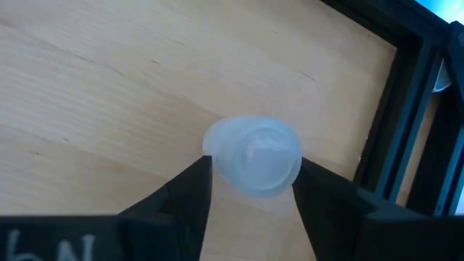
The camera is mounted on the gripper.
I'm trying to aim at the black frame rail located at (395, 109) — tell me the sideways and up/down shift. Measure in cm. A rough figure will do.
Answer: Right by 11 cm, up by 1 cm
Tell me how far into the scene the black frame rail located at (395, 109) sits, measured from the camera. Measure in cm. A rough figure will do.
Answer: Approx. 17 cm
